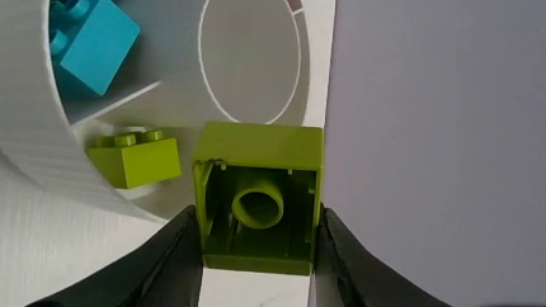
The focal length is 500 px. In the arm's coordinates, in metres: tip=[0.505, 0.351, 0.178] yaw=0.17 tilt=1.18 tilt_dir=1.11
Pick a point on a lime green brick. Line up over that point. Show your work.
Lime green brick: at (255, 173)
Where the gripper would land: (258, 217)
Gap right in the picture ≈ -0.011 m
Gap up in the picture ≈ 0.014 m
Picture right, in the arm's axes = (cos(yaw), sin(yaw)) = (cos(0.17), sin(0.17)) = (0.986, 0.169)
Picture up, in the arm's axes = (-sin(yaw), cos(yaw)) = (-0.169, 0.986)
Move = gap right · picture right + gap up · picture up = -0.011 · (0.986, 0.169) + 0.014 · (-0.169, 0.986) = (-0.013, 0.012) m
Goal = tip + move = (0.505, 0.351) + (-0.013, 0.012) = (0.492, 0.363) m
Length of the move = √((-0.013)² + 0.012²) = 0.018 m
Lined up to begin with (within 0.02 m)? 0.018 < 0.02, so yes
